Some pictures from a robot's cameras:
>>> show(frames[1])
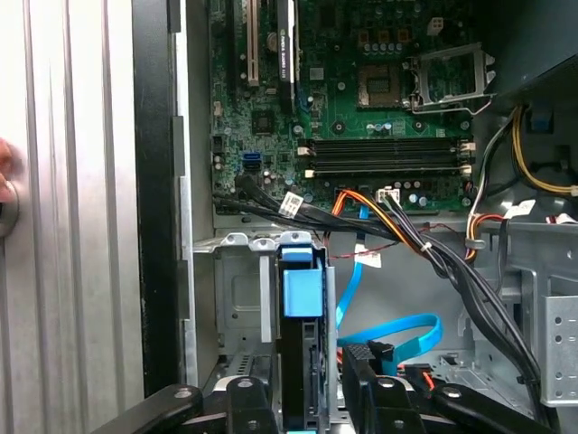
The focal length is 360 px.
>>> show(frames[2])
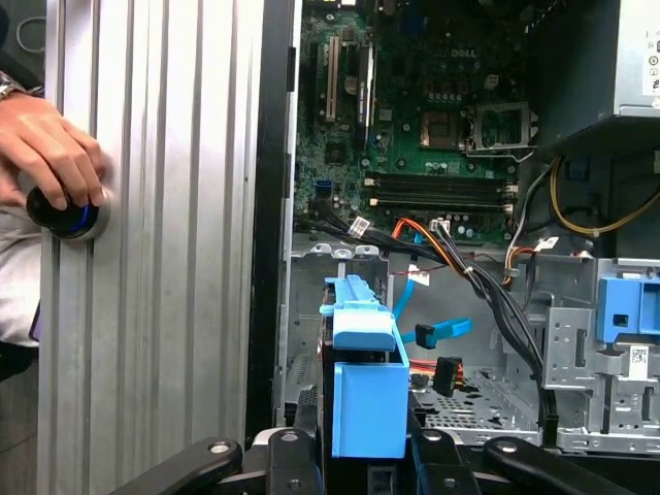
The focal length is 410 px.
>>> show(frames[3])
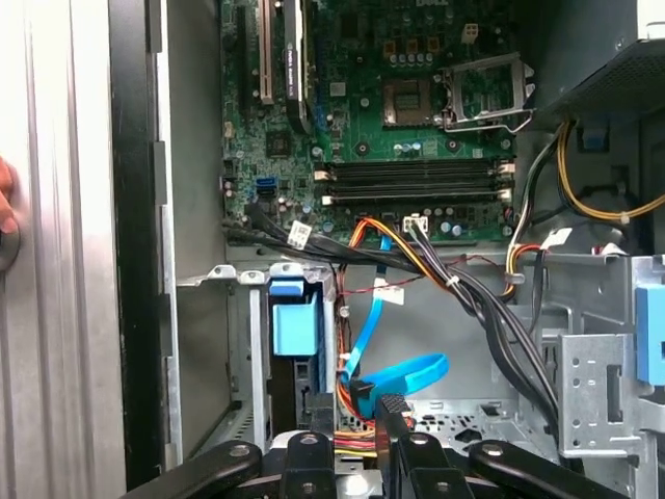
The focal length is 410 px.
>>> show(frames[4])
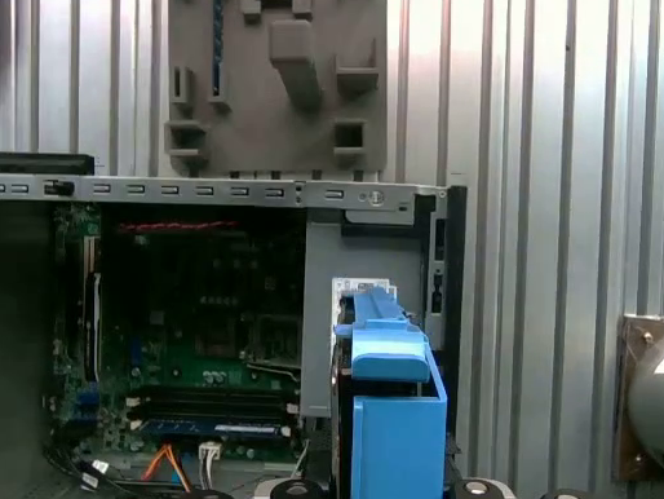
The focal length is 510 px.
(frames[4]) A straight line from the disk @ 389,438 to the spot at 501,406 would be 42.9 centimetres long.
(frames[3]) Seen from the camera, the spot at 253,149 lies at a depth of 35.3 centimetres.
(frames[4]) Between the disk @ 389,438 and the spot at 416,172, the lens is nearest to the disk @ 389,438.
